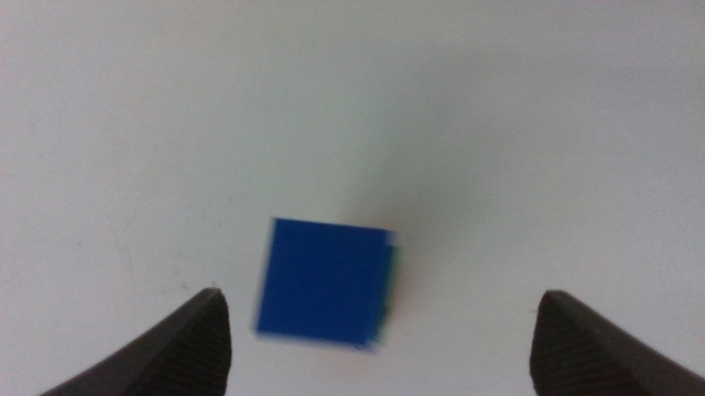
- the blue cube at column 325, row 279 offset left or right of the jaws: 1.9 centimetres to the left
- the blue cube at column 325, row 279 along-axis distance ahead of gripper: 9.3 centimetres
